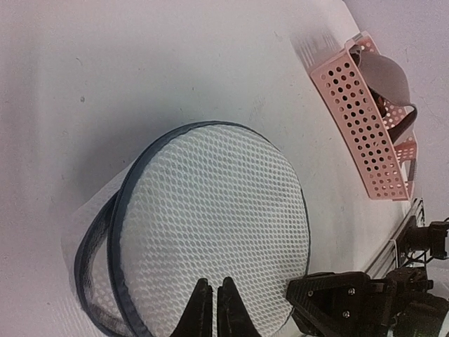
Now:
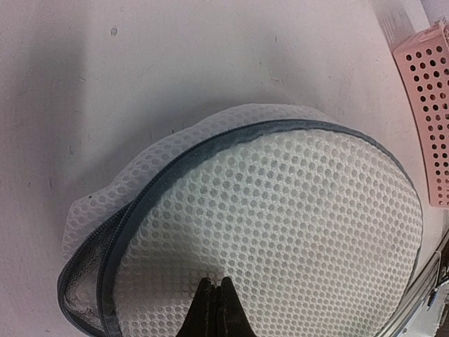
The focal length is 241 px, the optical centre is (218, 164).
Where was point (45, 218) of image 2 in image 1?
[48, 221]
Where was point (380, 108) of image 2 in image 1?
[295, 124]
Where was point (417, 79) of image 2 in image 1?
[333, 94]
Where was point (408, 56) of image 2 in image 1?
[323, 75]
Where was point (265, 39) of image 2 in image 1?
[185, 91]
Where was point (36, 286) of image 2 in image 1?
[42, 269]
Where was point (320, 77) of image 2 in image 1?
[232, 111]
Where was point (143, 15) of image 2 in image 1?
[100, 86]
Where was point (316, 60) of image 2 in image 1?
[227, 98]
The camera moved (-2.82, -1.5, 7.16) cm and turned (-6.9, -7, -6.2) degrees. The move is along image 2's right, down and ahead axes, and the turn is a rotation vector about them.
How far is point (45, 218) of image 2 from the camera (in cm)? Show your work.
Match in image 1: (48, 221)
Lens distortion: too large to triangulate
Estimated depth ≈ 9.3 cm
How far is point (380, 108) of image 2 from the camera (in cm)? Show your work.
Match in image 1: (295, 124)
Lens distortion: too large to triangulate
Estimated depth ≈ 21.2 cm
